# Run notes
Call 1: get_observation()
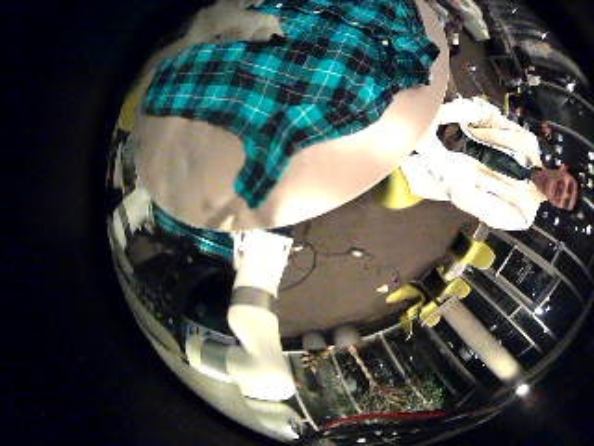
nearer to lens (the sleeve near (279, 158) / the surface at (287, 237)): sleeve near (279, 158)
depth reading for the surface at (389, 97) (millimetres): 199
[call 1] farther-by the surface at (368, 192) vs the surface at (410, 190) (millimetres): 470
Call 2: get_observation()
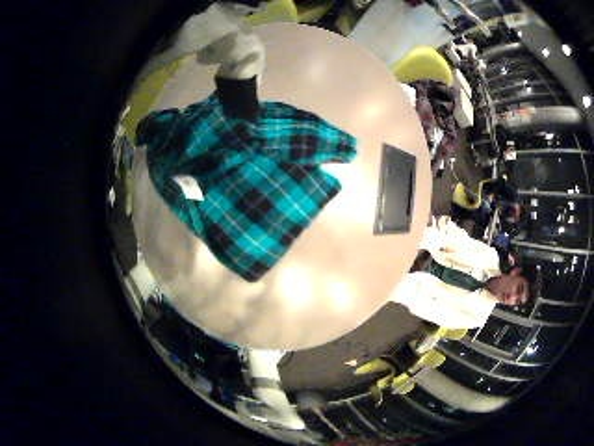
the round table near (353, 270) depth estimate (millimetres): 305
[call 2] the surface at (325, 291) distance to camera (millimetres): 273
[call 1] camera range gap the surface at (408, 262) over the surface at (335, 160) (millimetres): 1608
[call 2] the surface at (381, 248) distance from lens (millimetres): 343
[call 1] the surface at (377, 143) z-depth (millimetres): 245
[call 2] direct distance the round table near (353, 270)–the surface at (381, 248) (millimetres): 90
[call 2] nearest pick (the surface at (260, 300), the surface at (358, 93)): surface at (260, 300)
